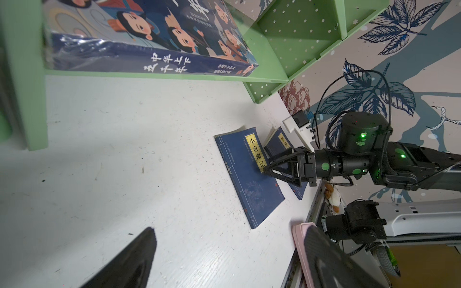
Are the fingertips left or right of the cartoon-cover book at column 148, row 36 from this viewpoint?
right
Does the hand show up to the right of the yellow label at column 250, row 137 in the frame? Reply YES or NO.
NO
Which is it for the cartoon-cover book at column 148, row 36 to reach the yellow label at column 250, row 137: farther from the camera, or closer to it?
farther
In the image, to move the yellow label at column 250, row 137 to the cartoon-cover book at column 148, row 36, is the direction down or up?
up
